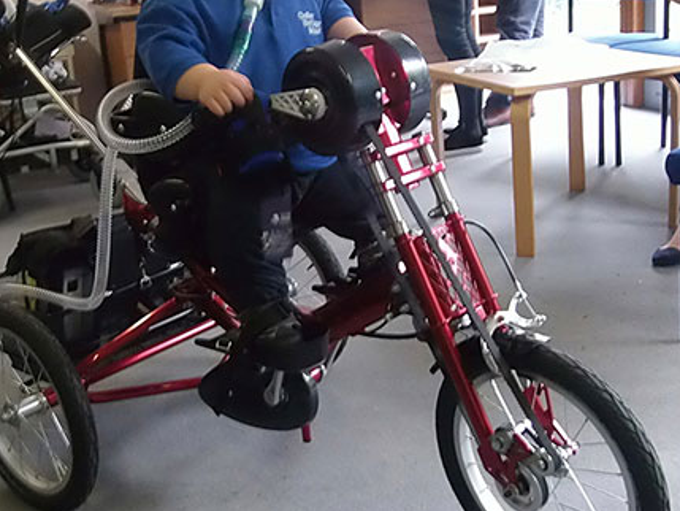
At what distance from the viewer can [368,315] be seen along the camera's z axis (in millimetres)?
1396

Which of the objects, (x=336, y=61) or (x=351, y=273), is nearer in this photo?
(x=336, y=61)

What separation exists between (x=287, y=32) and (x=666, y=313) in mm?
1247

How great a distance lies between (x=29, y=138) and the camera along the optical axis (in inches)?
137

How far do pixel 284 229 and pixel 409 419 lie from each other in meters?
0.61

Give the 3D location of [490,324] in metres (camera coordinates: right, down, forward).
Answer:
(0.19, 0.09, 1.25)

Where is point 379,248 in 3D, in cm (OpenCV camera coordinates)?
(6, -1, 136)

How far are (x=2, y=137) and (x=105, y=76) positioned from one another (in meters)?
0.94

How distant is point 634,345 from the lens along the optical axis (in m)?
2.08

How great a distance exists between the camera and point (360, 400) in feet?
6.41

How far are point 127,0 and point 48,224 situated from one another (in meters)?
1.19

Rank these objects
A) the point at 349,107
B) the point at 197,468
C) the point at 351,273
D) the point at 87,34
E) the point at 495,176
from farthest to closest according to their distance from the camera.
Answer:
the point at 87,34
the point at 495,176
the point at 197,468
the point at 351,273
the point at 349,107

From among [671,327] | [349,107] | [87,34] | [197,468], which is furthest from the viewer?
[87,34]

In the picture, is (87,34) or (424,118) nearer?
(424,118)

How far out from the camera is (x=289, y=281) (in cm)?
146

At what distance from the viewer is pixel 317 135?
3.86 ft

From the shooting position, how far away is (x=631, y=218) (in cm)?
287

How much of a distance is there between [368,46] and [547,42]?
198cm

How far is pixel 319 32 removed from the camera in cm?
145

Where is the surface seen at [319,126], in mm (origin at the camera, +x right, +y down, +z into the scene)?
(-25, -158, 1165)

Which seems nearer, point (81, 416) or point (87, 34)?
point (81, 416)

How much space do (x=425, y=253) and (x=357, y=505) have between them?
0.56 metres

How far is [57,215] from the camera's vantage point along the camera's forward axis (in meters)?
3.38
